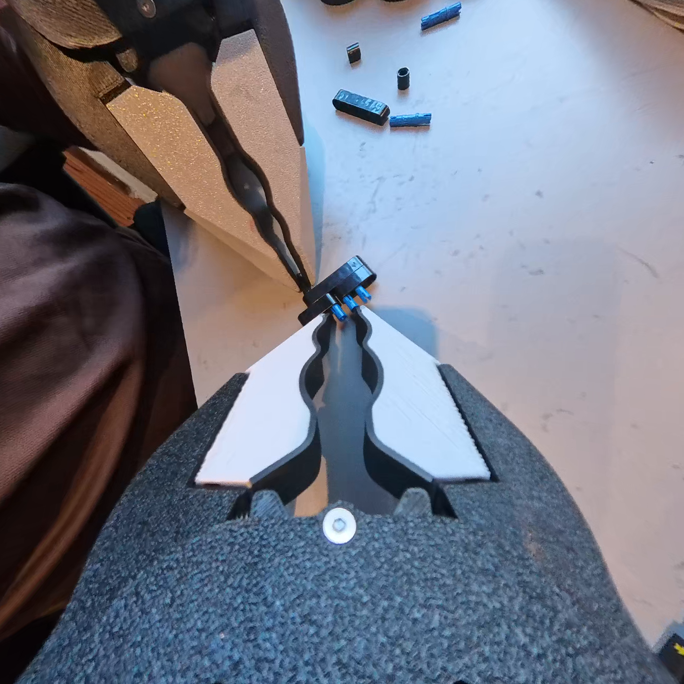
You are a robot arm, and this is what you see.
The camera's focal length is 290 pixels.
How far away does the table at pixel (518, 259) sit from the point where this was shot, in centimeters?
I'd say 14.1 centimeters.
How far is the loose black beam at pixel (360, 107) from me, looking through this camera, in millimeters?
I'd estimate 175 millimeters.
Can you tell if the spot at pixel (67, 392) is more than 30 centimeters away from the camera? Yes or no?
No.
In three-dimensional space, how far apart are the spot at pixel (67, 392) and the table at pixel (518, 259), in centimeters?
roughly 25.7 centimeters
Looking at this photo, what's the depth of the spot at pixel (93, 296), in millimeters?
That's 193 millimeters.
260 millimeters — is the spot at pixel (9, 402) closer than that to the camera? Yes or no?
Yes.
